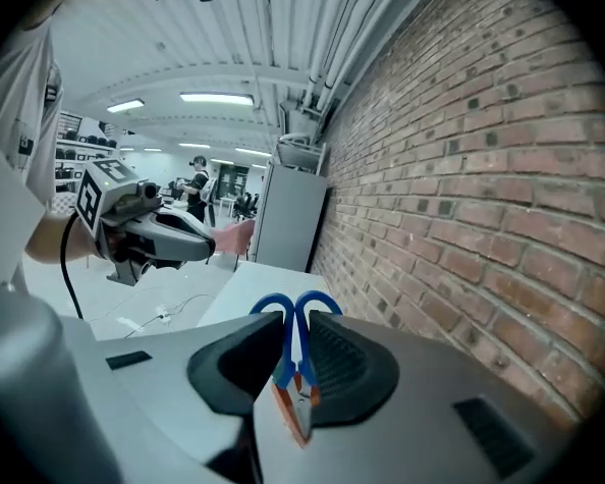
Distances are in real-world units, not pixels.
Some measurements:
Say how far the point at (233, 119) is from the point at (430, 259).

4.329 metres.

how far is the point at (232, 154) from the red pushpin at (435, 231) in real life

I don't see the red pushpin anywhere in the frame.

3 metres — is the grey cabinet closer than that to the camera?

Yes.

